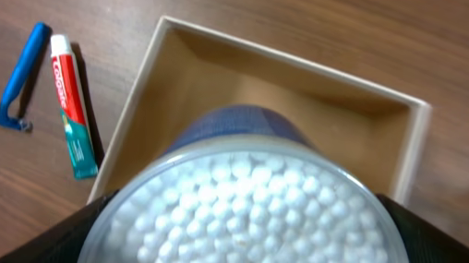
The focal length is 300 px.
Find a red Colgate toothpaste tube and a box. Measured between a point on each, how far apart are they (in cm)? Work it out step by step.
Red Colgate toothpaste tube: pixel (66, 73), depth ≈ 29.1 cm
Box: pixel (207, 70), depth ≈ 30.2 cm
Offset across the image ≈ 13.7 cm
Depth offset = 30.2 - 29.1 = 1.1 cm
Distance = √(offset across the image² + depth offset²) = √(13.7² + 1.1²) = 13.7 cm
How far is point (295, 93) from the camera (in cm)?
29.1
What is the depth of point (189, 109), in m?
0.297
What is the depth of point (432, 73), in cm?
29.1
